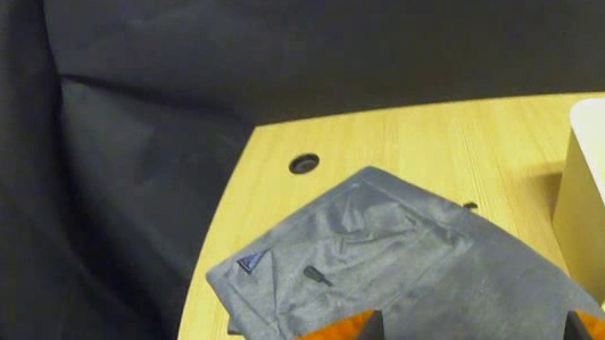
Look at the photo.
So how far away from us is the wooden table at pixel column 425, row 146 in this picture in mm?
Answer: 576mm
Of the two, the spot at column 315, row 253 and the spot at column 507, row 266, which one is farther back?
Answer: the spot at column 315, row 253
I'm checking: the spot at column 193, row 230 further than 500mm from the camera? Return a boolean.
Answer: true
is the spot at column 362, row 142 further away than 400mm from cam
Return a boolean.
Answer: true
